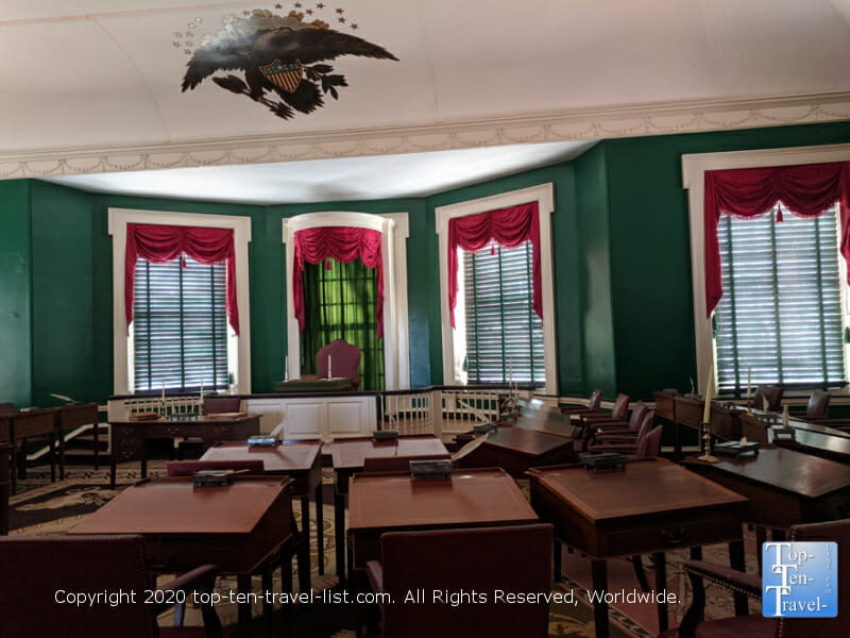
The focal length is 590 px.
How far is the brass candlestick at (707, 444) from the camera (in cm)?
298.2
